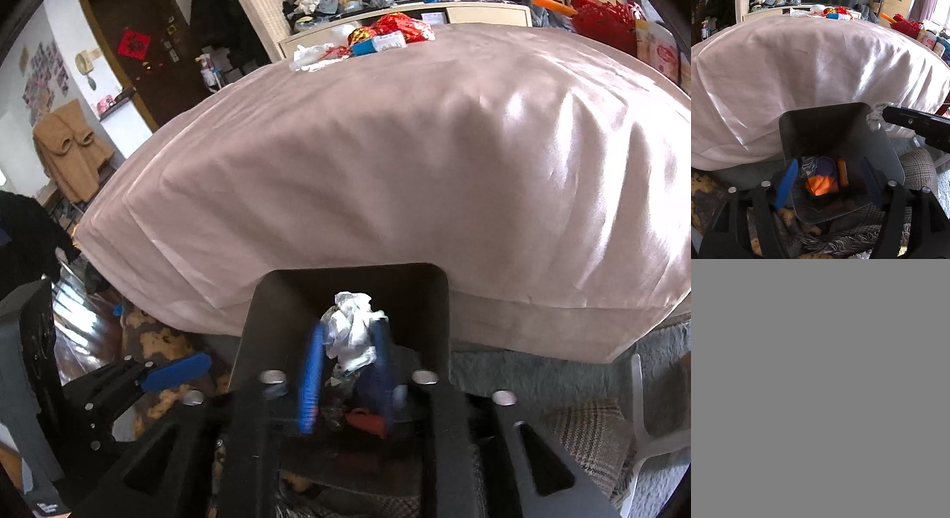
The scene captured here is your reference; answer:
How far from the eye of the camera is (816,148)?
366 millimetres

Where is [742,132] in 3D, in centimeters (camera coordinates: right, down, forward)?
(-14.4, 0.6, 19.2)

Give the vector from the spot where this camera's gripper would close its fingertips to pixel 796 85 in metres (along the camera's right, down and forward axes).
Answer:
(-0.045, -0.096, 0.034)

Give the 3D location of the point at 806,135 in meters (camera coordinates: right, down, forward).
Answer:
(-0.034, 0.016, 0.296)

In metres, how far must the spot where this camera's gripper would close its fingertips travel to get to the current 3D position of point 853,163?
0.24

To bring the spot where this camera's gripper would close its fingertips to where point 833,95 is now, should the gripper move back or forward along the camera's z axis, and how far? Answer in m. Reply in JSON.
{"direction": "forward", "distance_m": 0.076}

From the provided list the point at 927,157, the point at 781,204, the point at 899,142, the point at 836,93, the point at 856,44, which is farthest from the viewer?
the point at 899,142

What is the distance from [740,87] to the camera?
0.433 feet

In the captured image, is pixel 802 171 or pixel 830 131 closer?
pixel 830 131

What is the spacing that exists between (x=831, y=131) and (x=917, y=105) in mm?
244

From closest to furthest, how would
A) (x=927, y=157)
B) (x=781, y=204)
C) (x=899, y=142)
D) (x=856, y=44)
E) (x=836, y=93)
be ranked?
1. (x=781, y=204)
2. (x=856, y=44)
3. (x=836, y=93)
4. (x=927, y=157)
5. (x=899, y=142)

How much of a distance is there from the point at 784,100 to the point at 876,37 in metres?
0.17

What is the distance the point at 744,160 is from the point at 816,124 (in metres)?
0.20

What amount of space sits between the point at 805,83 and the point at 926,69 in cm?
24.2

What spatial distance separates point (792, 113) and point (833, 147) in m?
0.20

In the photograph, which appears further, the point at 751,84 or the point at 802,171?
the point at 802,171

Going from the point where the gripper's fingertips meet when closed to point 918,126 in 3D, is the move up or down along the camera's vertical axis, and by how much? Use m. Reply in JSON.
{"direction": "up", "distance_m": 0.036}

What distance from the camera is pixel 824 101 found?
0.705 ft

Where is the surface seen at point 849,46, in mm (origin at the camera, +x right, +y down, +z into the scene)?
(34, -102, 123)

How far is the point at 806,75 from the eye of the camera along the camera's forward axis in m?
0.15

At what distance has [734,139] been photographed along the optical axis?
7.59 inches

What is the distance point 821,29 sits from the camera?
4.04 inches

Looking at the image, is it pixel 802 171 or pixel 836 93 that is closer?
pixel 836 93

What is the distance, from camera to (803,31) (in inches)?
3.93

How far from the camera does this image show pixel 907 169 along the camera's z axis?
251 mm

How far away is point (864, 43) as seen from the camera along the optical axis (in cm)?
12.0

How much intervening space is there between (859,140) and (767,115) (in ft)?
0.72
